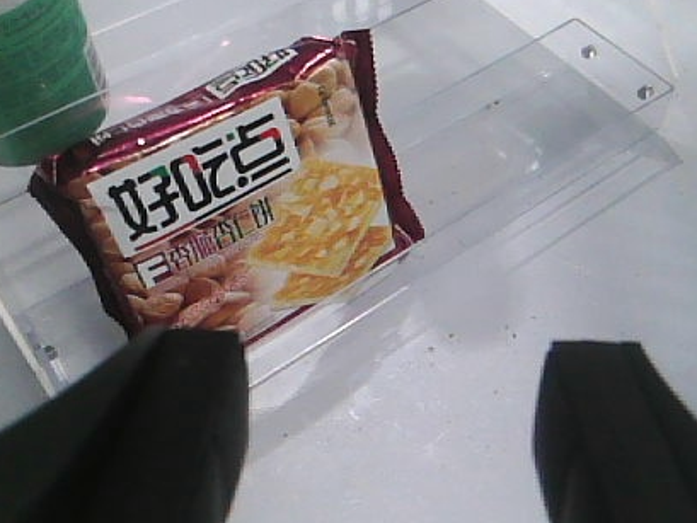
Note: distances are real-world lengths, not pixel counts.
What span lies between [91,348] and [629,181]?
29.4cm

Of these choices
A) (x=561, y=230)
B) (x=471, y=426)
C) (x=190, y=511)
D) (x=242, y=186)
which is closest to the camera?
(x=190, y=511)

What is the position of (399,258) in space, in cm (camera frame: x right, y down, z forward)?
(2.5, -0.2, 41.4)

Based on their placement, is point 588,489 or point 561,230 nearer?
point 588,489

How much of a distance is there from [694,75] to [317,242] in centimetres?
27.9

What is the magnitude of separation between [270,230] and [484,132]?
180 mm

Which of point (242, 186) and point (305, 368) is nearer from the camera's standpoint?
point (242, 186)

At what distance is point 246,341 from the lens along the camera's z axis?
380 mm

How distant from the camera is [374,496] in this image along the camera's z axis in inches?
14.25

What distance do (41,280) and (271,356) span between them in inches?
5.14

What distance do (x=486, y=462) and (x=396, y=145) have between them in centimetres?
19.3

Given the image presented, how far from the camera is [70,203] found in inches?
12.21

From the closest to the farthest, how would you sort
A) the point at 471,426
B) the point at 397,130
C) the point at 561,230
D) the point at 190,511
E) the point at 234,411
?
the point at 190,511, the point at 234,411, the point at 471,426, the point at 561,230, the point at 397,130

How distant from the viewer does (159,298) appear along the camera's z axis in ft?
1.12

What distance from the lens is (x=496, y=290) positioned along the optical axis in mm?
418

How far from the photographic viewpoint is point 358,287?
16.05 inches

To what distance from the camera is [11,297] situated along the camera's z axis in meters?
0.43

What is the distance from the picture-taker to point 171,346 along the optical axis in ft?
0.36

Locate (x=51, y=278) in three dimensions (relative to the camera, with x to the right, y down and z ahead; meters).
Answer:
(-0.150, 0.008, 0.439)

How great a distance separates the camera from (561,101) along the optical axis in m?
0.49

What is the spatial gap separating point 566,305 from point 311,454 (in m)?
0.14

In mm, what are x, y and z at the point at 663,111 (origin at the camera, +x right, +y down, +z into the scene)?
(187, -89, 482)

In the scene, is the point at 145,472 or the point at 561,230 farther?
the point at 561,230
